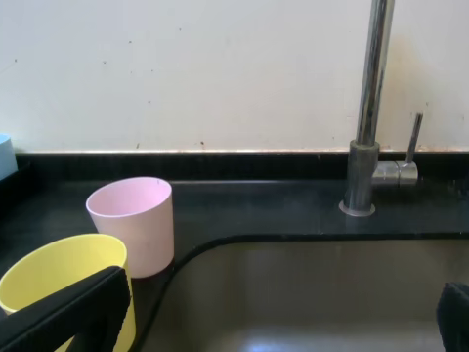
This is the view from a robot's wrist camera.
- Advance the TCP 38 cm along its approach direction: would it remain short of the faucet seen at 369,172? Answer yes or no.
- No
- The faucet seen at 369,172, left of the hand or right of it?
- Right
- gap between jaw tips and the pink cup seen at 129,205?
- Roughly 28.0 cm
- Estimate depth: the yellow cup seen at 74,257.
- Roughly 25.0 cm
